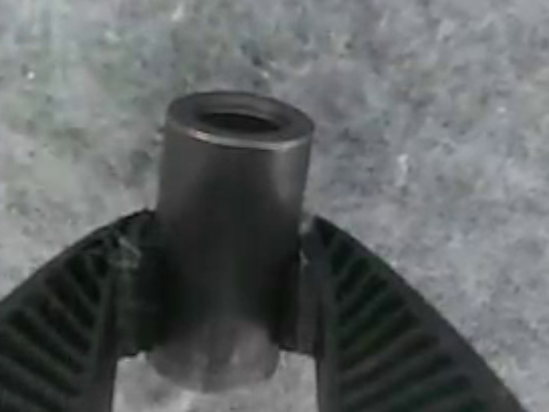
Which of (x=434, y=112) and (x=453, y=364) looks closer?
(x=453, y=364)

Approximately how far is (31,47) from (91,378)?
4.9 cm

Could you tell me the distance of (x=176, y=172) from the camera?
0.368 ft

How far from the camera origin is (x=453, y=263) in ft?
0.443

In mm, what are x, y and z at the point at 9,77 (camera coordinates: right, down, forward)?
(-37, -18, 126)

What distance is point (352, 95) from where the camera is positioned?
126 mm

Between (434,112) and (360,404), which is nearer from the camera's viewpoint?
(360,404)

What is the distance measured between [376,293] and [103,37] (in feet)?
0.166

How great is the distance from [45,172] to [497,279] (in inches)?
2.66

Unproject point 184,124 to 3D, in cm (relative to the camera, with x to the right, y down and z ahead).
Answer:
(-1.1, -1.0, 11.0)

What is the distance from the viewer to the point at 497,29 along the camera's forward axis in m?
0.123

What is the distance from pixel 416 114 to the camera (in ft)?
0.418

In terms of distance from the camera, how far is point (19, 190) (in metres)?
0.131

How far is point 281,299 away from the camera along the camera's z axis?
0.120 meters

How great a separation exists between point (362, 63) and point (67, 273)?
4.8 centimetres

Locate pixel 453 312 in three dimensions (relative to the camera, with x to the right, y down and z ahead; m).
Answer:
(0.027, 0.016, 0.138)

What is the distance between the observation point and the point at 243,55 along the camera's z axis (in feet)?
0.408

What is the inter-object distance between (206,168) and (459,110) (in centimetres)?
4.0

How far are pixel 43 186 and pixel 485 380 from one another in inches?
2.68

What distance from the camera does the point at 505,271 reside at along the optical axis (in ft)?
0.444
